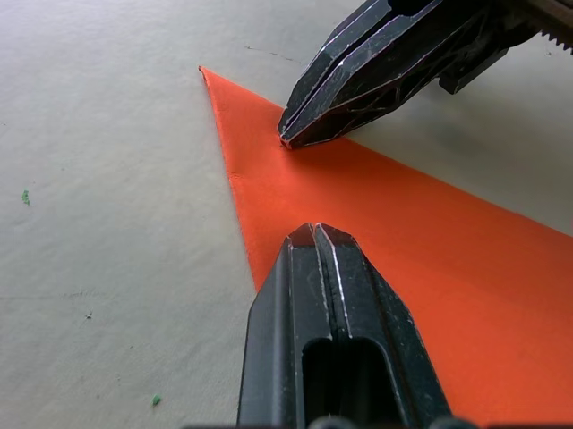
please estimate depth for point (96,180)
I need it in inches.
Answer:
4.0 in
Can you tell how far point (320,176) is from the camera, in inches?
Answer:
4.7 in
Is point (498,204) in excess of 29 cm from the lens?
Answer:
no
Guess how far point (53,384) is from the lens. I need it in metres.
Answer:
0.075 m
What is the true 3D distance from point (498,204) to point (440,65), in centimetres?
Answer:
5.8 cm
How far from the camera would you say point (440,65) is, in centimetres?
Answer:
11.3 cm
